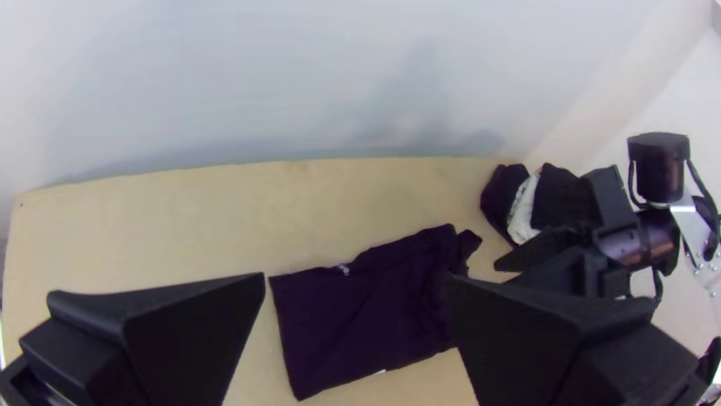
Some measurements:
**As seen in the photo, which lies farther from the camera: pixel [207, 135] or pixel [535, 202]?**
Pixel [535, 202] is the more distant one.

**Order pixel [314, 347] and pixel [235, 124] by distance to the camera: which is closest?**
Pixel [314, 347] is in front.

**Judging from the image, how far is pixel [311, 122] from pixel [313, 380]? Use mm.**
Just about 403 millimeters.

